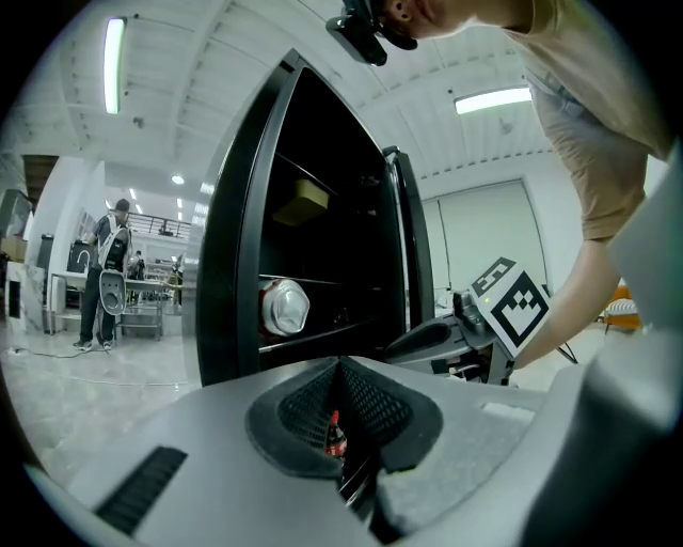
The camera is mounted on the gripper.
Judging from the image, how far is point [427, 207] from point [447, 298] in metres? Answer in a sentence.
=> The direct distance between point [427, 207] and point [447, 298] works out to 1.87 m.
Estimate the camera's range to point [439, 274]. (Unit: metres) Answer in a sentence.
=> Relative to the camera, point [439, 274] sits at a depth of 2.90 m.
Estimate the distance from the camera to point [447, 298]. (Unit: metres) Answer in a sentence.
=> The depth of point [447, 298] is 2.66 m.
Work out how far point [428, 182] is from the camera's viewpoint. (Unit: metres) Answer in a sentence.
=> Point [428, 182] lies at roughly 2.70 m from the camera.
